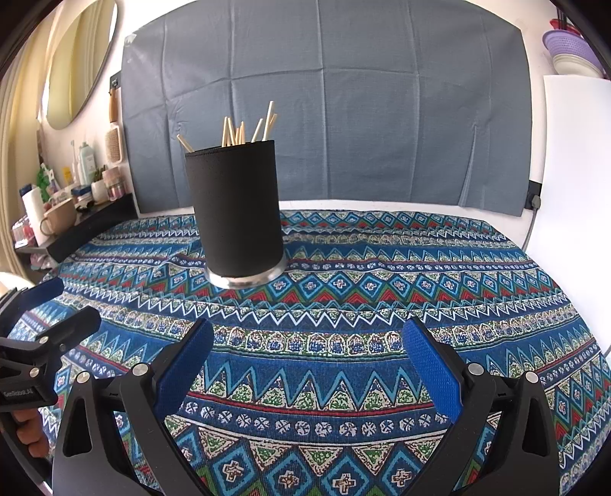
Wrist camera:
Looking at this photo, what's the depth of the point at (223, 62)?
381 millimeters
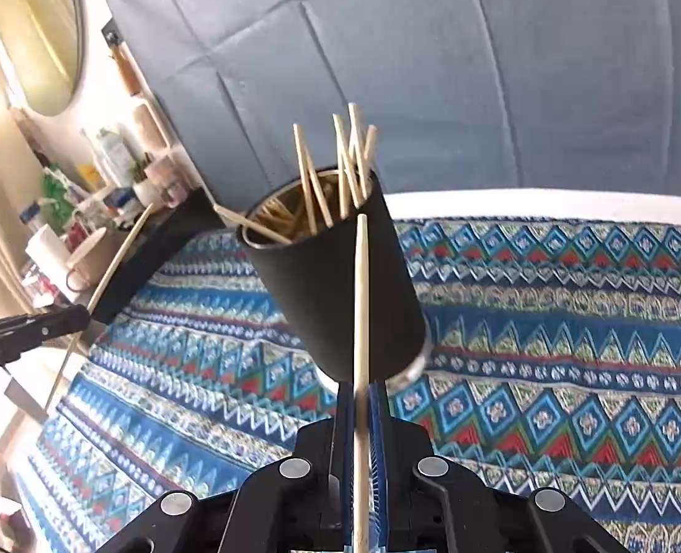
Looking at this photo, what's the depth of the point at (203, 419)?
358 millimeters
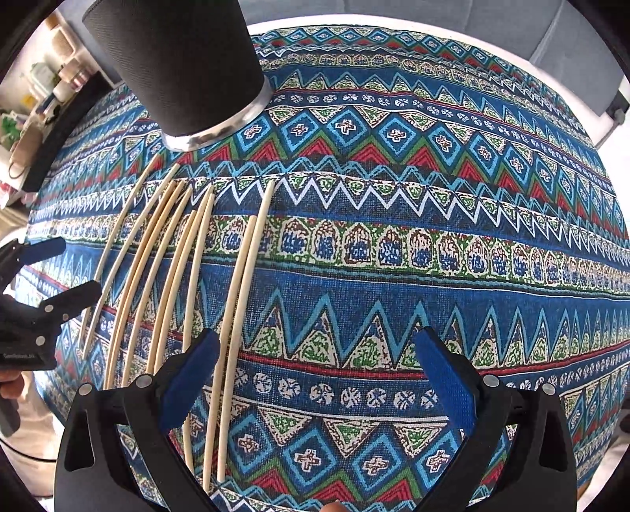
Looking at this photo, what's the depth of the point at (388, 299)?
121 millimeters
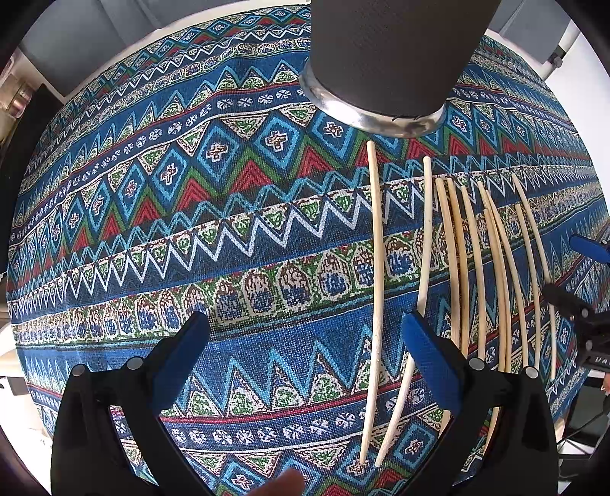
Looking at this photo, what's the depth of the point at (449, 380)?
61 millimeters
